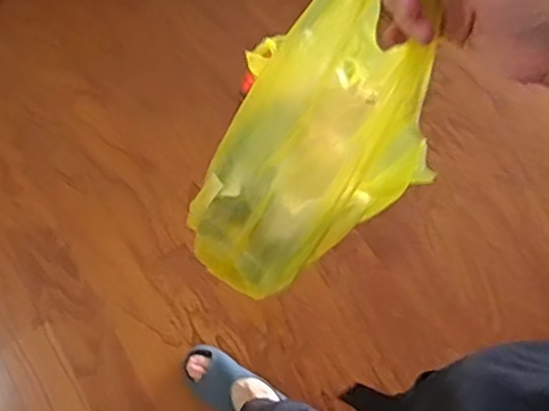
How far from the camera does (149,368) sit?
4.567ft

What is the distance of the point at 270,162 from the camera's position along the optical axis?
0.532 metres

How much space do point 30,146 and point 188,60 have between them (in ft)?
1.608

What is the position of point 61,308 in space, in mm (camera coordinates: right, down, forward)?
(-511, 246, 1406)

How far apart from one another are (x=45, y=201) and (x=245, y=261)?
3.380ft

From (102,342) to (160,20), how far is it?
2.897 feet

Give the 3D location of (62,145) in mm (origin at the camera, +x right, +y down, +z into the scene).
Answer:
(-562, -159, 1527)

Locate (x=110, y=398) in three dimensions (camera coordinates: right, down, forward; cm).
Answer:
(-37.7, 43.8, 136.7)

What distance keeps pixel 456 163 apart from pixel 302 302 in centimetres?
54.9

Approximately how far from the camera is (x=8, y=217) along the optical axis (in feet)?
4.750

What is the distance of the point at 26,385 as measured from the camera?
135.4 centimetres

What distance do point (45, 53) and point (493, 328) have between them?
1347mm

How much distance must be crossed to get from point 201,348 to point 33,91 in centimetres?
82.2

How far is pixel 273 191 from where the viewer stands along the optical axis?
21.05 inches

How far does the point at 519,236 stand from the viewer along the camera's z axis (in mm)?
1597

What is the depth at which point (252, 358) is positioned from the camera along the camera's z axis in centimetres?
141.0

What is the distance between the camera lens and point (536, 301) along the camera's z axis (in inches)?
61.35

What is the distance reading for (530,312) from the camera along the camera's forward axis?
5.102ft
